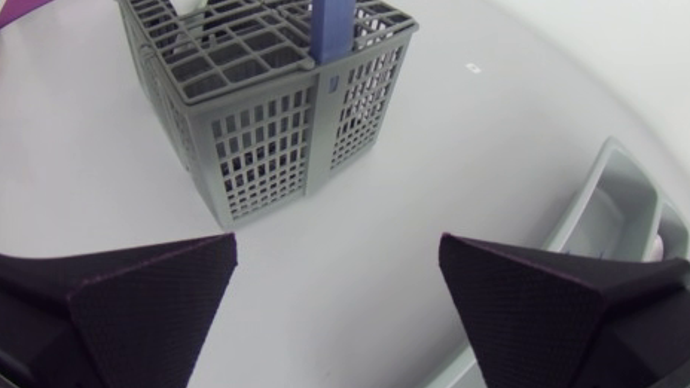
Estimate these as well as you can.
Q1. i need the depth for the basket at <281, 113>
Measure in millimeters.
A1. around 161 mm

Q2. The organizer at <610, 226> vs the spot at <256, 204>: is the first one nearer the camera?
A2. no

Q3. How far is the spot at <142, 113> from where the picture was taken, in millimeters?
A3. around 267 mm

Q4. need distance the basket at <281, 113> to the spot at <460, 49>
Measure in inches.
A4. around 13.5 in

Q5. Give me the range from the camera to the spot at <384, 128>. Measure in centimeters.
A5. around 29.8 cm

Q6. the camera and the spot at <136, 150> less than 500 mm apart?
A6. yes

